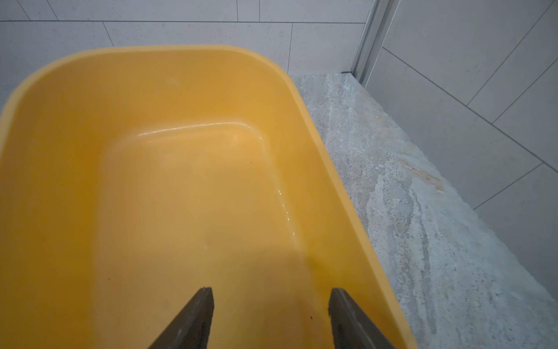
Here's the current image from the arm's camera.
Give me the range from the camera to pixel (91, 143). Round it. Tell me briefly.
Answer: Along the camera's viewing axis, pixel (91, 143) is 15 cm out.
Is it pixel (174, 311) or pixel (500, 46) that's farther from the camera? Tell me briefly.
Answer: As for pixel (174, 311) and pixel (500, 46), the farther away is pixel (500, 46).
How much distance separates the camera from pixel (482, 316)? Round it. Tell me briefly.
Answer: The estimated depth of pixel (482, 316) from the camera is 14 cm.
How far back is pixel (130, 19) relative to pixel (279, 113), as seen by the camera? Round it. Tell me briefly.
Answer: The additional distance from the camera to pixel (130, 19), beyond pixel (279, 113), is 14 cm.
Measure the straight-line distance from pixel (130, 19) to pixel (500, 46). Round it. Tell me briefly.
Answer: Between pixel (130, 19) and pixel (500, 46), the distance is 48 cm.
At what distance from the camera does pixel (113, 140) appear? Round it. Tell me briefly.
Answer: The distance from the camera to pixel (113, 140) is 16 cm.
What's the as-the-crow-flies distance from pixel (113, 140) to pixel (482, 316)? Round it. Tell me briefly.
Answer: The vector from pixel (113, 140) to pixel (482, 316) has a length of 32 cm.
